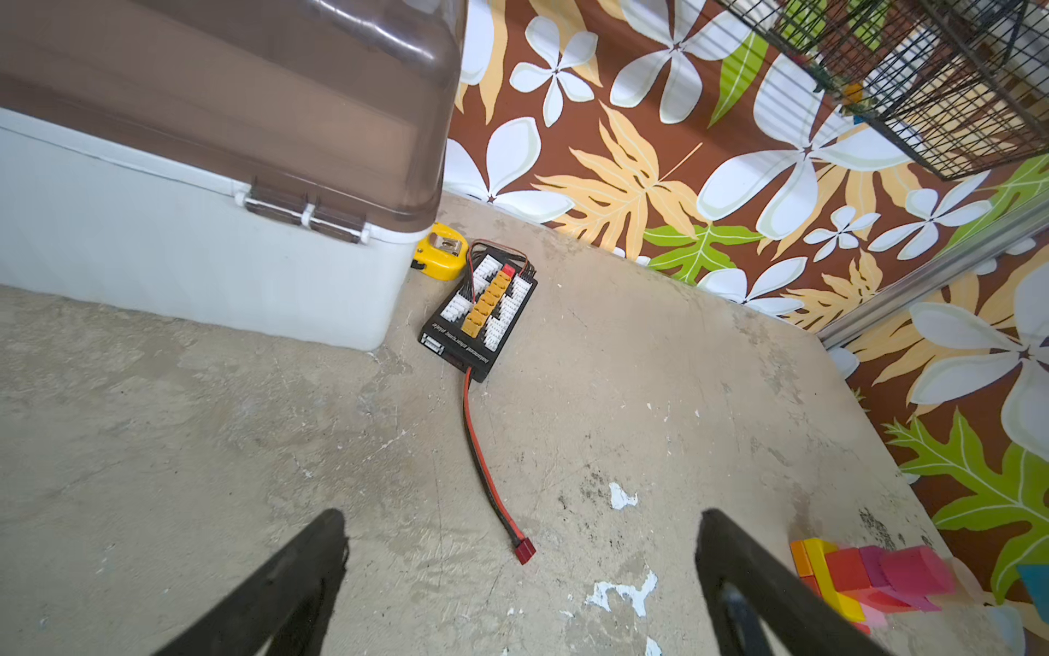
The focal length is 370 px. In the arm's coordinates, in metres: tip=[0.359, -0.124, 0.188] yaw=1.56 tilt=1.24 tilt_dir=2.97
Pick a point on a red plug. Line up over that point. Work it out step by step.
Red plug: pixel (522, 550)
Going straight down, the gripper lands at: (389, 618)
Error right in the image ≈ 0.080 m
Error up in the image ≈ 0.037 m
Image right, in the arm's axes = (cos(yaw), sin(yaw)) = (cos(1.56), sin(1.56)) = (0.011, 1.000)
Image up, in the arm's axes = (-sin(yaw), cos(yaw)) = (-1.000, 0.011)
Move = error right × image right + error up × image up = 0.080 × (0.011, 1.000) + 0.037 × (-1.000, 0.011) = (-0.036, 0.080) m
Target = tip + move = (0.359, -0.124) + (-0.036, 0.080) = (0.323, -0.044) m
Length of the move = √((-0.036)² + 0.080²) = 0.088 m
Lined up to begin with (within 0.02 m)? 0.088 ≥ 0.02, so no
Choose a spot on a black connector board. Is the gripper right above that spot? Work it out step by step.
Black connector board: pixel (467, 351)
Going straight down, the gripper lands at: (389, 618)
Error right in the image ≈ 0.022 m
Error up in the image ≈ 0.172 m
Image right, in the arm's axes = (cos(yaw), sin(yaw)) = (cos(1.56), sin(1.56)) = (0.011, 1.000)
Image up, in the arm's axes = (-sin(yaw), cos(yaw)) = (-1.000, 0.011)
Move = error right × image right + error up × image up = 0.022 × (0.011, 1.000) + 0.172 × (-1.000, 0.011) = (-0.172, 0.024) m
Target = tip + move = (0.359, -0.124) + (-0.172, 0.024) = (0.187, -0.100) m
Length of the move = √((-0.172)² + 0.024²) = 0.174 m
Lined up (within 0.02 m)? 0.174 ≥ 0.02, so no
